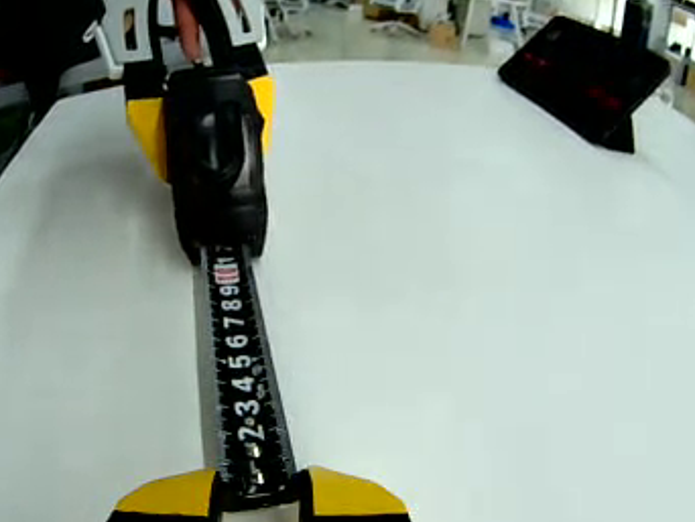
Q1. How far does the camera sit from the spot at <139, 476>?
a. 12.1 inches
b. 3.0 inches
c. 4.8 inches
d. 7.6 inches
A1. c

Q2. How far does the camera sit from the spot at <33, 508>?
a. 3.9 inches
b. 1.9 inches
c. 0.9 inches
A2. a

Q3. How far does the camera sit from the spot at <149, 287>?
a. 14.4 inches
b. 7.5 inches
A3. b

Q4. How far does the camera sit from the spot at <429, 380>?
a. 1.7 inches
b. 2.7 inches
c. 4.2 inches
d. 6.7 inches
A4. d

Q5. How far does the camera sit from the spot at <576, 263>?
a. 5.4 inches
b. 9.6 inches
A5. b

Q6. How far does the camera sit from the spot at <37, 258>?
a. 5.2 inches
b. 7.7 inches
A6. b

